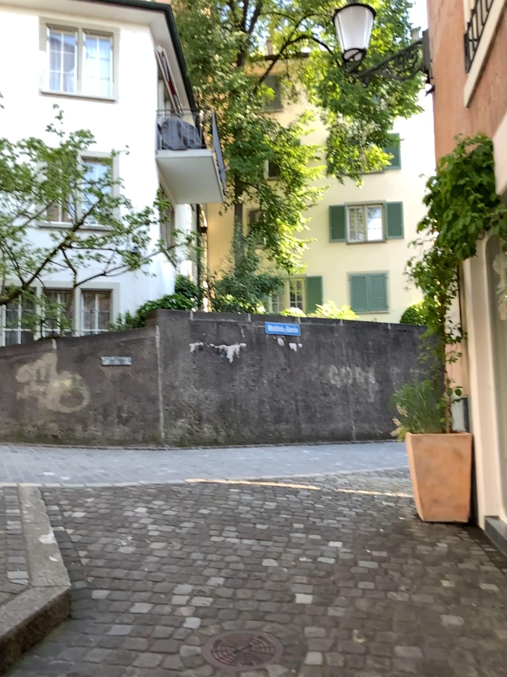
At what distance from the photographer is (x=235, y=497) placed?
4316 mm

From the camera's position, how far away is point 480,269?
3.75 meters

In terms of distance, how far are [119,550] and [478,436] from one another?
245 centimetres

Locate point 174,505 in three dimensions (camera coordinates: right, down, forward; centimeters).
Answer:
(-57, 120, 402)

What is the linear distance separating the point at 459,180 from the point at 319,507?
7.97 feet

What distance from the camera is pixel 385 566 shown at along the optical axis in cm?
294

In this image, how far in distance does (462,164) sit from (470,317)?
3.77 ft

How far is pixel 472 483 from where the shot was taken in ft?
13.2

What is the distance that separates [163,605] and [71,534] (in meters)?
1.14

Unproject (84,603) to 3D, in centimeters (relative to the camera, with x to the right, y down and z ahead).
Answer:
(-76, 119, 252)

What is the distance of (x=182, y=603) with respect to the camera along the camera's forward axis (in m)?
2.50

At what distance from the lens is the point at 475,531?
373 cm

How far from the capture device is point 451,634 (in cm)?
219

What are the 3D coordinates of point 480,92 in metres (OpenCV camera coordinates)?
(1.31, -1.41, 3.25)

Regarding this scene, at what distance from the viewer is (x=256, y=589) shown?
2.63m

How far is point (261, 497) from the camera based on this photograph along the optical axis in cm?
436

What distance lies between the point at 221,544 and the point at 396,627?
1.24 metres
